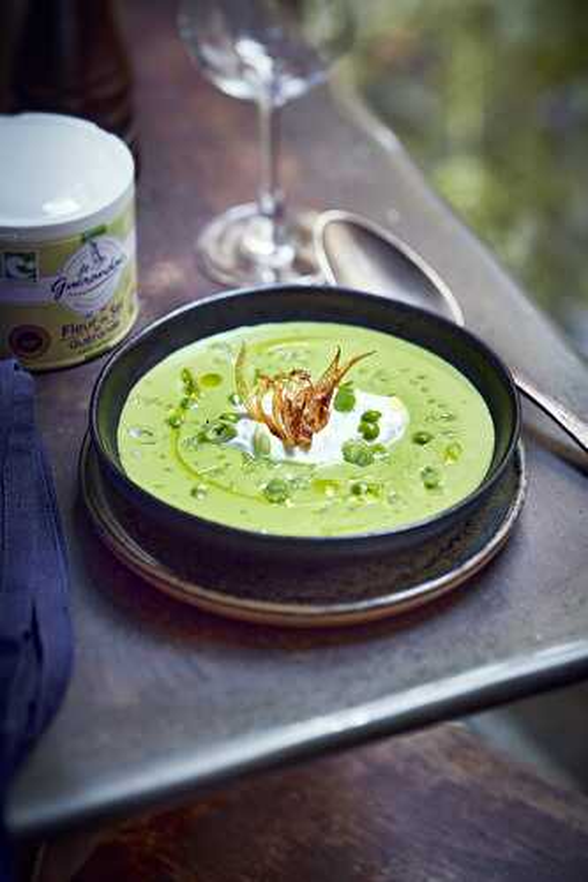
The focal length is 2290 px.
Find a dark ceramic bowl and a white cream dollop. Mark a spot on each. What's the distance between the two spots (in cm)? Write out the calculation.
Dark ceramic bowl: pixel (299, 311), depth ≈ 103.8 cm
White cream dollop: pixel (331, 431), depth ≈ 97.0 cm
Difference across the image ≈ 5.6 cm
Depth difference = 103.8 - 97.0 = 6.8 cm
Straight-line distance = √(difference across the image² + depth difference²) = √(5.6² + 6.8²) = 8.8 cm
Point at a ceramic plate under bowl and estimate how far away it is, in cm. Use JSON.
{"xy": [302, 581], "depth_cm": 91.3}
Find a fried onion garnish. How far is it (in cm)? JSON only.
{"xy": [292, 399], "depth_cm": 96.7}
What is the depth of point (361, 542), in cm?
89.6
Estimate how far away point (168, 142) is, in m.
1.261
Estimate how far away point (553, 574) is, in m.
0.938
